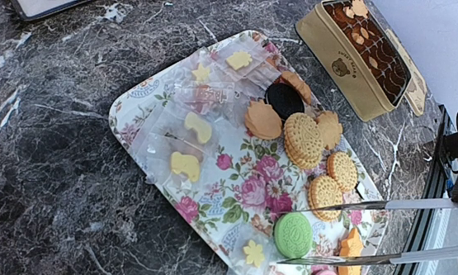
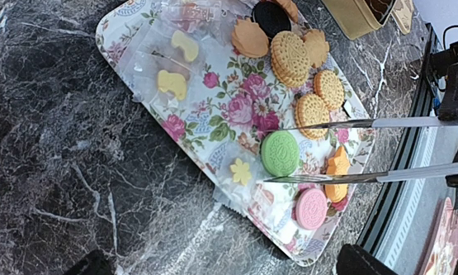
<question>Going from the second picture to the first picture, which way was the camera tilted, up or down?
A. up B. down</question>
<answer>A.</answer>
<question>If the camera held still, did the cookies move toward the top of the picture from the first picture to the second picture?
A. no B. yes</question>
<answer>B.</answer>
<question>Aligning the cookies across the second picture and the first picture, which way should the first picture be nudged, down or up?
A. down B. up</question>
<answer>B.</answer>
